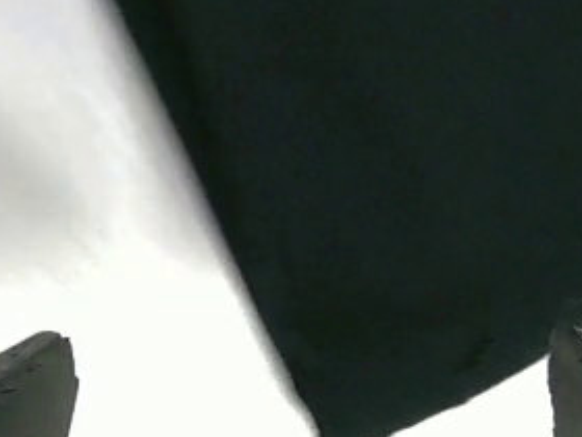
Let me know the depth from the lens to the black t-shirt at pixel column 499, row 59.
I'd estimate 17.6 centimeters.
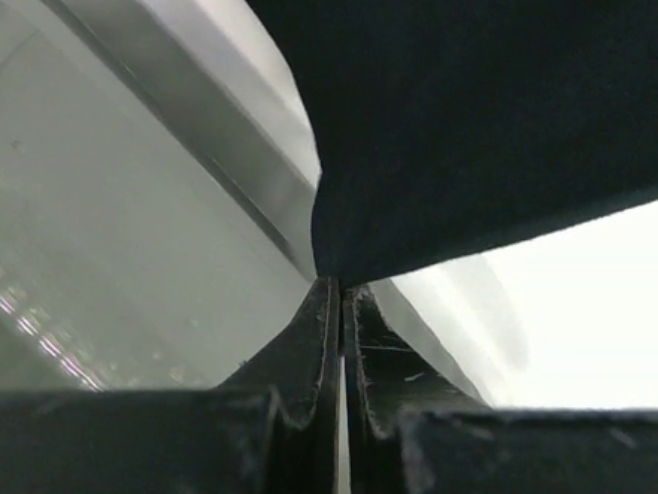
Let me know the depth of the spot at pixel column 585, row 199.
I'd estimate 15.8 centimeters.
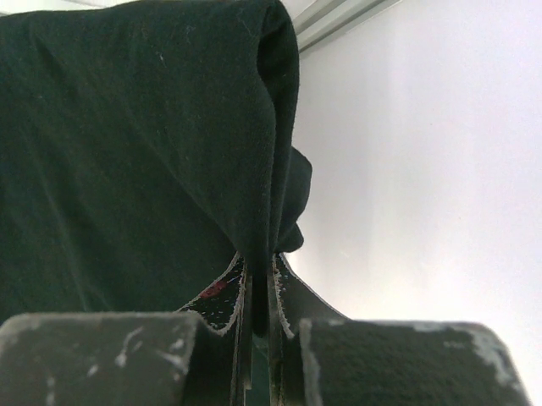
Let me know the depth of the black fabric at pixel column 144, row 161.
I'd estimate 18.1 centimeters.
